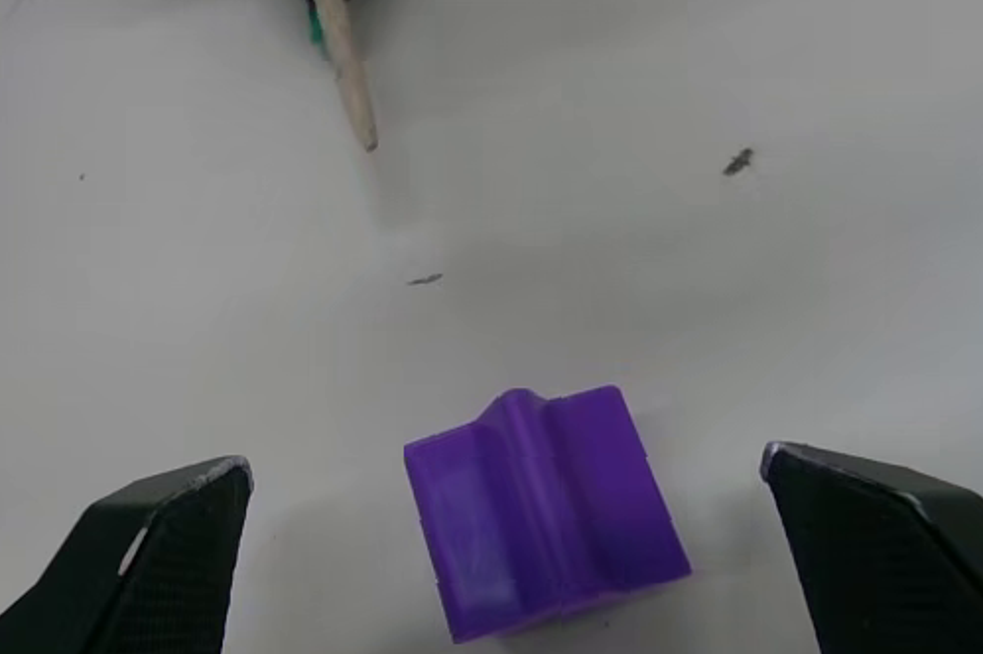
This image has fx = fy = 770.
[request] Width across the purple block at (548, 511), please. (in inches) Tell me briefly.
[reply] It's about 1.2 inches across.
[request] Camera distance of the purple block at (548, 511) (inches)? Tell me briefly.
[reply] Somewhere near 3.7 inches.
